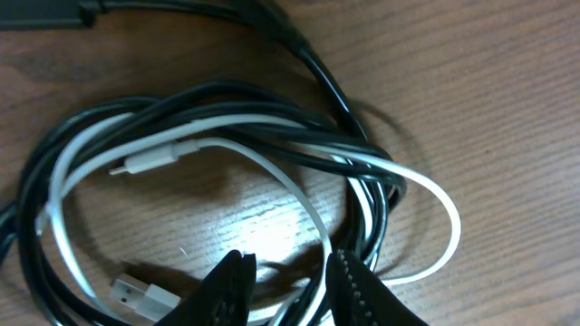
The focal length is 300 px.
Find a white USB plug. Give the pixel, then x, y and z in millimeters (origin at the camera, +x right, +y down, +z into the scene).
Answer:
(145, 292), at (-62, 54, 122)

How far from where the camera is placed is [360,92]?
0.115 m

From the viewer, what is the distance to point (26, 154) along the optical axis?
0.341 feet

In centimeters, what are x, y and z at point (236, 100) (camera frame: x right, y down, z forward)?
(-2.0, -2.3, 10.5)

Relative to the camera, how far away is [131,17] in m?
0.098

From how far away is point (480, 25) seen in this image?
11.6 centimetres

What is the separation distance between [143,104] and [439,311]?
16.8 centimetres

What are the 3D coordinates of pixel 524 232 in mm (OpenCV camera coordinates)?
(116, 34, 145)

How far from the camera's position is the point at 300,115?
0.327 feet

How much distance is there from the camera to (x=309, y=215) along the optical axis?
0.115 meters

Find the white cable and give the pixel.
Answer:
[273,169]

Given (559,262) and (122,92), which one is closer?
(122,92)

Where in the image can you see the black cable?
(312, 59)

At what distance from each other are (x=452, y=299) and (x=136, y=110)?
6.67 inches

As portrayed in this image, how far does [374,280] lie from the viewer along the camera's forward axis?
0.240 ft

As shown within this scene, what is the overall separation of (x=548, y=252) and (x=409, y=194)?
9.0 centimetres

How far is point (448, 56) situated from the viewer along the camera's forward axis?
0.383 feet

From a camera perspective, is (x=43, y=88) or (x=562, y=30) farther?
(x=562, y=30)

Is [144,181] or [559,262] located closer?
[144,181]

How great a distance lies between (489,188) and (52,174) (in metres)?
0.179
